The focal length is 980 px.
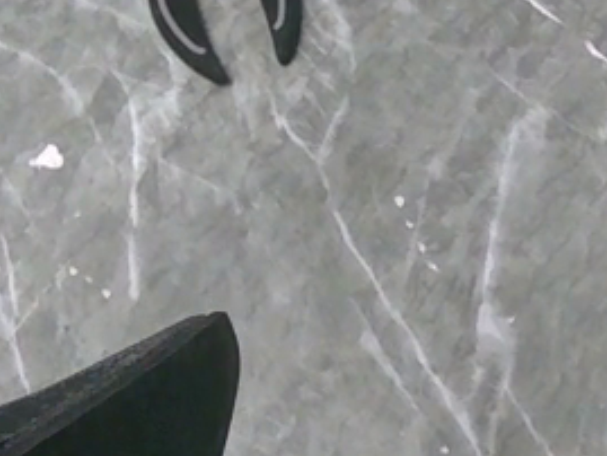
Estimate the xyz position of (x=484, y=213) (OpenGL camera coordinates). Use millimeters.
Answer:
(69, 6, -367)

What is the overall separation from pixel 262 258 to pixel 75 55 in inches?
4.70

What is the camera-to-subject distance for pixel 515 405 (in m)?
0.339

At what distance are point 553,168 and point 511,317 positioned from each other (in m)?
0.062

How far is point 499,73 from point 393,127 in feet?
0.158

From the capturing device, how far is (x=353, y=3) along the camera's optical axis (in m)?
0.411

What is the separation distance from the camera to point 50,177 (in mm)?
407

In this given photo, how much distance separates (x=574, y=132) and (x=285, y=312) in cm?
13.0

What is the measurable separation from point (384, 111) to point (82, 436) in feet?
0.962

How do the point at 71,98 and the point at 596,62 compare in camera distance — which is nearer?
the point at 596,62

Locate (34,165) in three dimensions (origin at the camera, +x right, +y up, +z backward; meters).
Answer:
(-0.099, 0.024, -0.410)

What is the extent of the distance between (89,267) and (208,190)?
5.1 cm

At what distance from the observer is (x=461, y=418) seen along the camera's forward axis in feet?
1.120

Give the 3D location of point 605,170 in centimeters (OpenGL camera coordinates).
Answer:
(11.6, 2.2, -36.4)

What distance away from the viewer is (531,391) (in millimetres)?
340

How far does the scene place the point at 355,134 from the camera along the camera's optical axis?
1.277 ft

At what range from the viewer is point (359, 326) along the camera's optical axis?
0.361 meters

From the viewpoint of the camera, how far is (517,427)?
13.23 inches

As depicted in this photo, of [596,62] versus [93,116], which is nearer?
[596,62]

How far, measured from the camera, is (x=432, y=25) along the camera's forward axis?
1.314 feet
